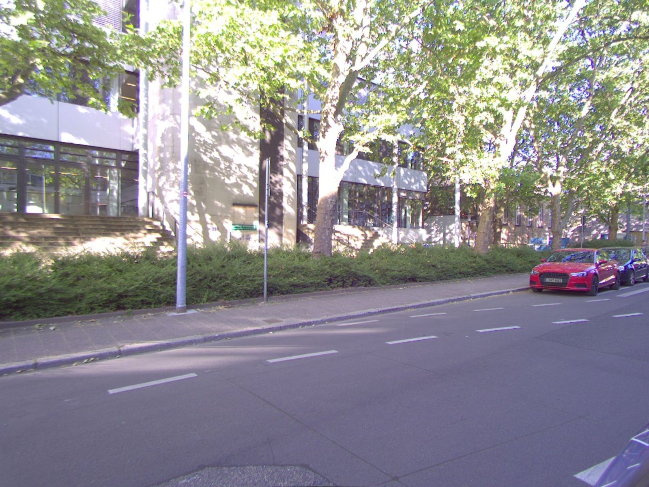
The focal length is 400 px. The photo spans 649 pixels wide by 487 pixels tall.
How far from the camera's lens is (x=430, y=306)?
1000 centimetres

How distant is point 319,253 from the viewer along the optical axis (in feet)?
37.6

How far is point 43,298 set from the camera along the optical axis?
6789 millimetres

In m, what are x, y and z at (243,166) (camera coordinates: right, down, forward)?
(-3.63, -3.34, 17.96)

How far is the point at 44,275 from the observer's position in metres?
7.18

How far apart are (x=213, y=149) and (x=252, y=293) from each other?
9621mm

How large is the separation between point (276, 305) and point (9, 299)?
470 cm

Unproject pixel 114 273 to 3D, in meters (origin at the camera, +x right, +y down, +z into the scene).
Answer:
(-4.20, 0.58, 8.00)

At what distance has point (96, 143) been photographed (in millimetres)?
18424

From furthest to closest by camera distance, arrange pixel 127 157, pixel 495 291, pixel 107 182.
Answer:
pixel 127 157 > pixel 107 182 > pixel 495 291

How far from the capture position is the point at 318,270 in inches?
426

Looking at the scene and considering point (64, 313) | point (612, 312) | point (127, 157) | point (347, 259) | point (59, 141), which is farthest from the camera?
point (127, 157)

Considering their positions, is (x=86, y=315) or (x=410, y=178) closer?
(x=86, y=315)

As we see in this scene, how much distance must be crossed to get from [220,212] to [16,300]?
1096cm

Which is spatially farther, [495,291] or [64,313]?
[495,291]

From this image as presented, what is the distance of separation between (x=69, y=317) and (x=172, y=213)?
10.0 meters

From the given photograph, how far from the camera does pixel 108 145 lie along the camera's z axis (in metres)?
18.8

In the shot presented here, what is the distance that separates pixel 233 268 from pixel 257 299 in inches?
38.3

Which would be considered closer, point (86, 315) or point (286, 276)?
point (86, 315)

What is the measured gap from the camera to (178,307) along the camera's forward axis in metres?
7.95

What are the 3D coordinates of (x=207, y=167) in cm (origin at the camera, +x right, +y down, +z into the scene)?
(-491, -309, 1687)

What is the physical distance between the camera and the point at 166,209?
1642 centimetres

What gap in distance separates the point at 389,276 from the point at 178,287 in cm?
670
